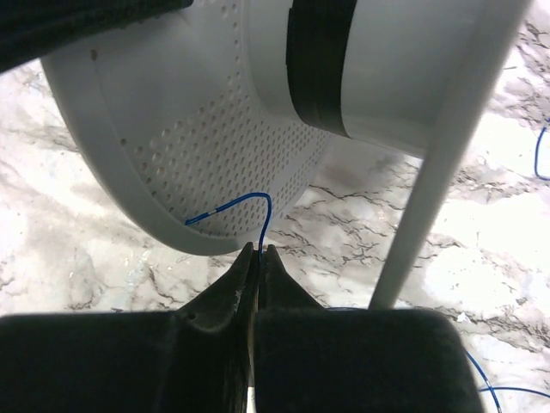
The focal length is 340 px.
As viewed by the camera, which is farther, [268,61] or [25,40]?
[268,61]

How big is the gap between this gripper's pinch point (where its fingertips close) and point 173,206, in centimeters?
5.9

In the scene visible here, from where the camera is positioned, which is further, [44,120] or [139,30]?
[44,120]

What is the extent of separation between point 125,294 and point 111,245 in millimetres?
34

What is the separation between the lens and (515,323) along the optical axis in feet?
0.771

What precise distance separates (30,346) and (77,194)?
21.6 centimetres

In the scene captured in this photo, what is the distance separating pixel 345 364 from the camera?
0.098 feet

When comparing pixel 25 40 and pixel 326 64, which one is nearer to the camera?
pixel 25 40

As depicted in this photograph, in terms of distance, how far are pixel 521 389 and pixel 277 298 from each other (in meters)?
0.255

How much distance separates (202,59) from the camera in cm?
9.0

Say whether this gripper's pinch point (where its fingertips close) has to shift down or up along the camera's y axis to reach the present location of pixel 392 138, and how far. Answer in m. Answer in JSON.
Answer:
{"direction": "up", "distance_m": 0.041}

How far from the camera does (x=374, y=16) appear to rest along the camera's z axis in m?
0.084

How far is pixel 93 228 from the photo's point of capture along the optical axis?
0.219m

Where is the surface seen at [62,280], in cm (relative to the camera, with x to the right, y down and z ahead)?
(-14.2, 4.7, 22.0)

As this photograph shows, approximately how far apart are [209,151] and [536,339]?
267 mm

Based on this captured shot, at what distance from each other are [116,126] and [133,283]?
17.5 centimetres

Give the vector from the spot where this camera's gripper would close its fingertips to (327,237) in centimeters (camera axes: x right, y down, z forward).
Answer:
(3.9, -0.1, 7.7)

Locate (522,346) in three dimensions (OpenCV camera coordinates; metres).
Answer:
(0.174, 0.097, 0.236)

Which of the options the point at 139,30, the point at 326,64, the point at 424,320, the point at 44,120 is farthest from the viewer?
the point at 44,120

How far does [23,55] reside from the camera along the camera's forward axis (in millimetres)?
44

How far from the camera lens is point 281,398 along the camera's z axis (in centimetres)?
2.8

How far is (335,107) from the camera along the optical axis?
0.341 feet

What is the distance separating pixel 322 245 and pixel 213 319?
0.162 metres

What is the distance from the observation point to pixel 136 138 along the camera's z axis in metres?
0.079

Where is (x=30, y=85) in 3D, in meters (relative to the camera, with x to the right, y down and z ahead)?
(-0.158, -0.079, 0.212)

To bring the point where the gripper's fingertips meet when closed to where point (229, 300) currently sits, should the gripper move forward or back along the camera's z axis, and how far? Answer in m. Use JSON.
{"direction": "back", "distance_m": 0.064}

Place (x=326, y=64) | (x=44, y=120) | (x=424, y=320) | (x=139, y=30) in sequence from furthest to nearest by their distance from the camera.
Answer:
(x=44, y=120)
(x=326, y=64)
(x=139, y=30)
(x=424, y=320)
